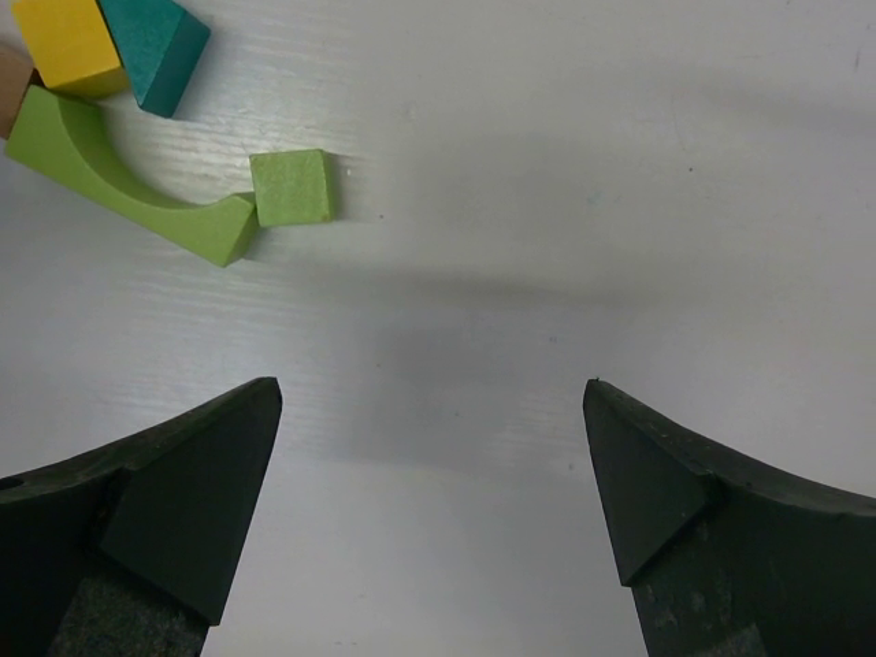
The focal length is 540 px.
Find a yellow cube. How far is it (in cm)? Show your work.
Position in the image: (65, 33)
Edges: (33, 60), (107, 30)
Span in the image = √((107 - 33)² + (60 - 30)²) = 80 px
Physical span ≈ 2.4 cm
Depth = focal length · physical span / span in the image = 540 · 2.4 / 80 = 16.2 cm
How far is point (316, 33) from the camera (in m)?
0.190
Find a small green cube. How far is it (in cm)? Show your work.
Position in the image: (290, 181)
Edges: (255, 191), (330, 184)
Span in the image = √((330 - 255)² + (191 - 184)²) = 75 px
Physical span ≈ 2.5 cm
Depth = focal length · physical span / span in the image = 540 · 2.5 / 75 = 18.0 cm
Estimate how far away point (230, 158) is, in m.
0.198
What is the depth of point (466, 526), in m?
0.249
